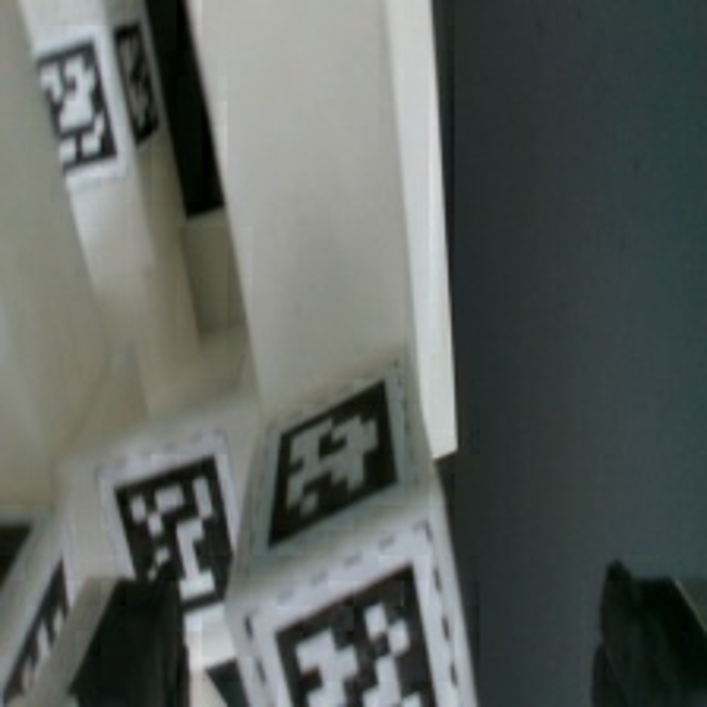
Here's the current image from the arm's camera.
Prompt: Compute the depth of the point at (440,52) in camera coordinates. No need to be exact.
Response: 0.18 meters.

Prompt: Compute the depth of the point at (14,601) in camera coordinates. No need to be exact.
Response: 0.08 meters.

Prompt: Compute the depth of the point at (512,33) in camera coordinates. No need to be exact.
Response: 0.18 meters.

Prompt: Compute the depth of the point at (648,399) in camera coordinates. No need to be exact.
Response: 0.22 meters.

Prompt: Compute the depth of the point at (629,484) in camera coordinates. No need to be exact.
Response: 0.23 meters.

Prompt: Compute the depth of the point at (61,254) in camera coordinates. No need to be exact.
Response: 0.10 meters.

